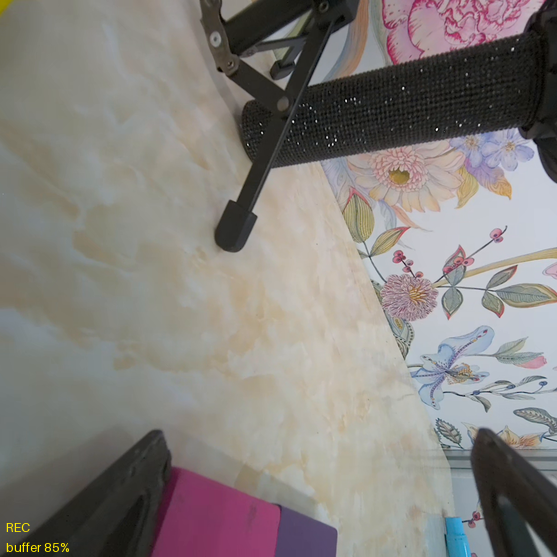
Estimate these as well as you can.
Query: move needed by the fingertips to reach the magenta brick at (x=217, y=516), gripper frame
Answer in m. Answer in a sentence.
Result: Go 0.035 meters left, 0.027 meters down and 0.004 meters back.
